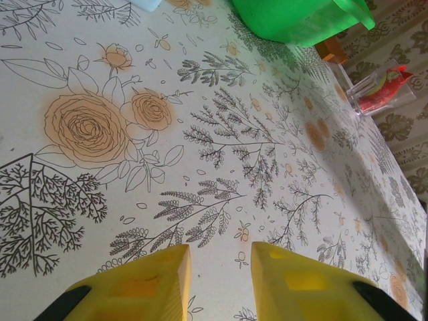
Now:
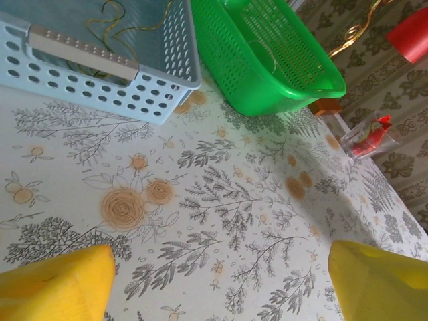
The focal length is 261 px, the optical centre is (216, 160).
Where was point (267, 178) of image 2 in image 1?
[287, 118]
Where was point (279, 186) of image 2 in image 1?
[299, 130]
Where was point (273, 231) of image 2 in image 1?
[300, 186]
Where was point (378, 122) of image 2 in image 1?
[395, 71]
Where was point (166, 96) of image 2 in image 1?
out of view
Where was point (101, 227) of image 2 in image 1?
[44, 156]
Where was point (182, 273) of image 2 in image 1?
[195, 244]
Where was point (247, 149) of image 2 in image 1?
[263, 78]
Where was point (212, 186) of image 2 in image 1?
[227, 116]
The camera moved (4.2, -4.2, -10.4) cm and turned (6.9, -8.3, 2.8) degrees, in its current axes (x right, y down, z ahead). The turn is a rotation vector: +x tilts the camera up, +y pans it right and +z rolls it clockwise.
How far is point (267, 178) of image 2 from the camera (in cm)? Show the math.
In image 1: (287, 118)
Lens distortion: small
With the camera's turn undone = (287, 118) rotated by (-6.9, 8.3, -2.8) degrees = (327, 144)
Disparity in x = 327 − 267 = 60 px
Pixels from centre = 327 − 216 = 111 px
Depth = (focal length × move right − pixels from centre × move ahead) / disparity = (261 × 4.2 − 111 × (-10.4)) / 60 = (1096.2 − (-1154.4)) / 60 = 2250.6 / 60 = 37.5 cm
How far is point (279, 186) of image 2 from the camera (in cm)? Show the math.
In image 1: (299, 130)
Lens distortion: small
With the camera's turn undone = (299, 130) rotated by (-6.9, 8.3, -2.8) degrees = (341, 156)
Disparity in x = 341 − 279 = 62 px
Pixels from centre = 341 − 216 = 125 px
Depth = (focal length × move right − pixels from centre × move ahead) / disparity = (261 × 4.2 − 125 × (-10.4)) / 62 = (1096.2 − (-1300)) / 62 = 2396.2 / 62 = 38.6 cm
